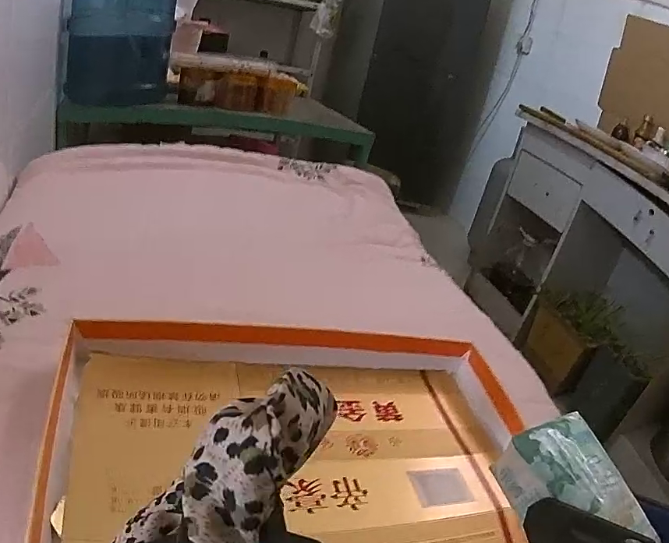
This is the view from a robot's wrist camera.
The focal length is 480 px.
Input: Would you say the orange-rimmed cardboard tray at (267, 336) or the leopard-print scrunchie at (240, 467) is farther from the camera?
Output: the orange-rimmed cardboard tray
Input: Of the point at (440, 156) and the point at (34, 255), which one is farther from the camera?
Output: It's the point at (440, 156).
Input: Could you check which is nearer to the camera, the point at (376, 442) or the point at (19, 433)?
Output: That would be the point at (19, 433).
